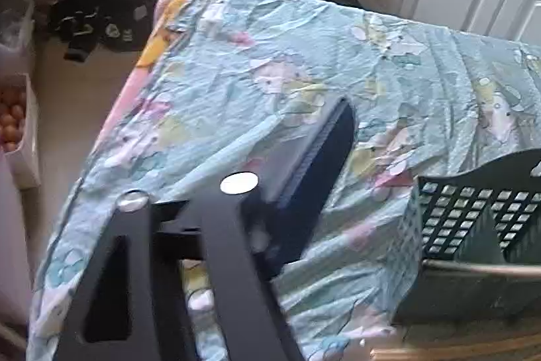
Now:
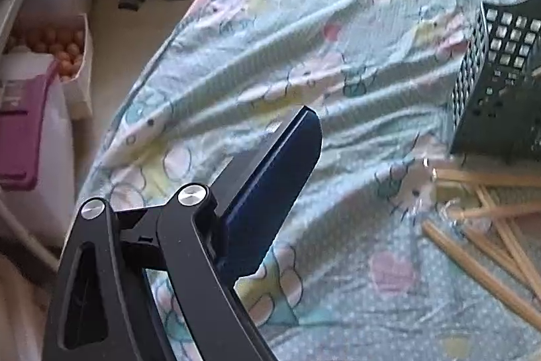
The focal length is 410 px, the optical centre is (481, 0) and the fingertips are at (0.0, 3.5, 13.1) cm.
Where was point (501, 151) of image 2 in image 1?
[449, 319]
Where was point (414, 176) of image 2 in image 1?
[351, 357]
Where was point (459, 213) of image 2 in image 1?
out of view
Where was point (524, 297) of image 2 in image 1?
out of view
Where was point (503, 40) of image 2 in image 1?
[445, 209]
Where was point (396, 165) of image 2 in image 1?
[330, 349]
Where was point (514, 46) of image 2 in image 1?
[458, 213]
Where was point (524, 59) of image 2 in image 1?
[472, 222]
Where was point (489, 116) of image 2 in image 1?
[431, 293]
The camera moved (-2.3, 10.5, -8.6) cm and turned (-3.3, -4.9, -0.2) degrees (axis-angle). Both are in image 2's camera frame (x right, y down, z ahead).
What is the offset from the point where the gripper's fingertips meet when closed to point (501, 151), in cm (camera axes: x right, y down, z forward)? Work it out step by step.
Same point in image 1: (449, 319)
Lens distortion: too large to triangulate
Estimated depth ≈ 36.2 cm
Right of the camera ≈ 1.9 cm
Down from the camera ≈ 14.0 cm
From the fingertips = (right, down, depth) − fingertips = (1.9, 14.0, 36.2) − (0.0, 3.5, 13.1) = (1.9, 10.5, 23.1) cm
Between the fingers? no
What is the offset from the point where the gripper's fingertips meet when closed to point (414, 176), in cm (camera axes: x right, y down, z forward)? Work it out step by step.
Same point in image 1: (351, 357)
Lens distortion: too large to triangulate
Estimated depth ≈ 31.1 cm
Right of the camera ≈ -5.5 cm
Down from the camera ≈ 14.4 cm
From the fingertips = (right, down, depth) − fingertips = (-5.5, 14.4, 31.1) − (0.0, 3.5, 13.1) = (-5.5, 10.9, 18.0) cm
Between the fingers? no
